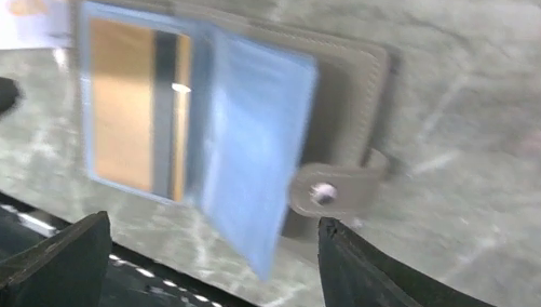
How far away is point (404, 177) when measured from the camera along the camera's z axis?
0.670ft

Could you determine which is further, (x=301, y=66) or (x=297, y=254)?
(x=297, y=254)

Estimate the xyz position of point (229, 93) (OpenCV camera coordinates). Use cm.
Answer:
(-1.9, -2.7, 20.9)

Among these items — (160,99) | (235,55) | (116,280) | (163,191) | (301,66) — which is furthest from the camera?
(116,280)

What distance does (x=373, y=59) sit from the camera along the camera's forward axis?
192 millimetres

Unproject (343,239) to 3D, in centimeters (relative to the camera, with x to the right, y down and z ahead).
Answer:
(1.8, 2.1, 11.8)

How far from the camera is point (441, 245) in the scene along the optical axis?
0.209 meters

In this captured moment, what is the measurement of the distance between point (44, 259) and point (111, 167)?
0.515 ft

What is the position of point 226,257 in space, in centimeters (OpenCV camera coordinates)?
(-2.5, 5.8, 25.8)

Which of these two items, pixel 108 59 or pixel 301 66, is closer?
pixel 301 66

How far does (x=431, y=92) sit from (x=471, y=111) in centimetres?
1.6

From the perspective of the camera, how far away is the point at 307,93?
0.179 m

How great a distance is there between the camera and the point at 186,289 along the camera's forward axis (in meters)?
0.281

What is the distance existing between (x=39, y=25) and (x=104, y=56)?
0.192 feet

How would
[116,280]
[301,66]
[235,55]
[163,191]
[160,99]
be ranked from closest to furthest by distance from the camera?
[301,66]
[235,55]
[160,99]
[163,191]
[116,280]

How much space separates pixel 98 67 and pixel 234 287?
0.140 metres

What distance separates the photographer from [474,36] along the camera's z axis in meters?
0.175

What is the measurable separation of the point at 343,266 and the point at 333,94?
0.103 metres

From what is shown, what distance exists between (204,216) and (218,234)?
0.041ft

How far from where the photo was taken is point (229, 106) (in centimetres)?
21.1

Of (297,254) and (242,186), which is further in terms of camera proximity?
(297,254)

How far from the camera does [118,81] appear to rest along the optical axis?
224 millimetres

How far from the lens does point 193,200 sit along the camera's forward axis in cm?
24.9
